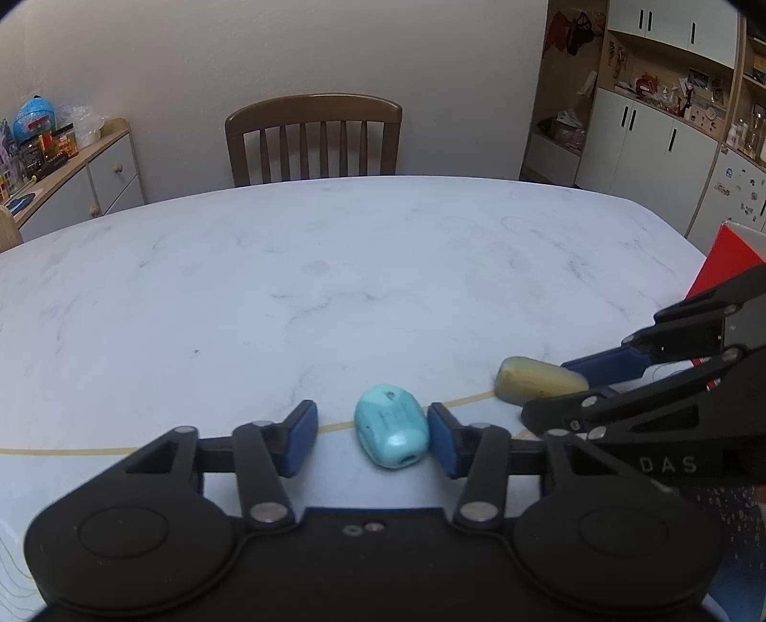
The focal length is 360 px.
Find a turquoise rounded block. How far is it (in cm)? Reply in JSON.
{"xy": [392, 438], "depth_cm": 14.2}
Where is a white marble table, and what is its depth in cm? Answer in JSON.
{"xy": [335, 263], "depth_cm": 26.1}
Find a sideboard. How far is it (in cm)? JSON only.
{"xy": [110, 177], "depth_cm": 61.0}
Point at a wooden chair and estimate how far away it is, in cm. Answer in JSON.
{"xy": [313, 108], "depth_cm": 76.0}
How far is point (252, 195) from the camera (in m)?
0.344
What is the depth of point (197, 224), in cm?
30.2
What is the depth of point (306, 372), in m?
0.188
